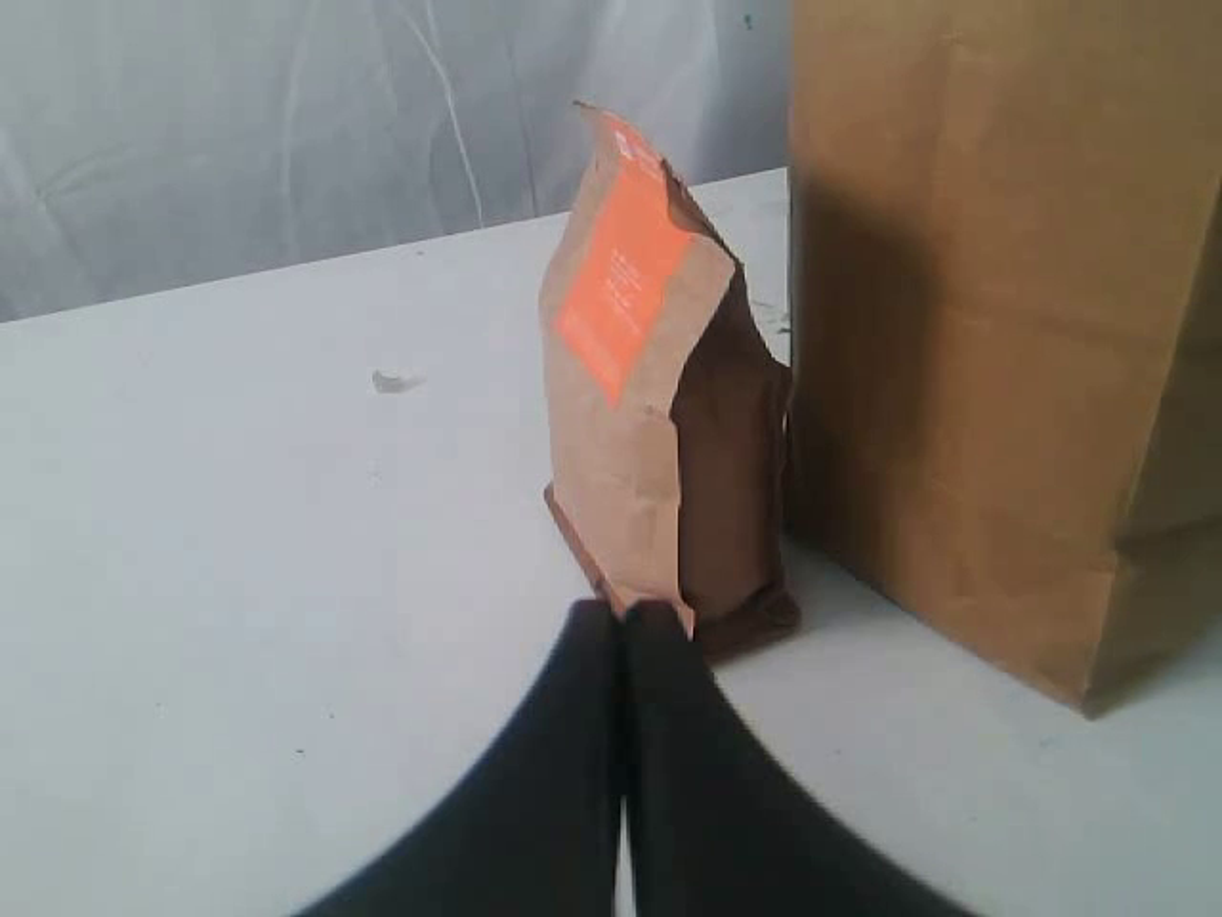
the bag located at [669, 390] estimated length:
147 mm
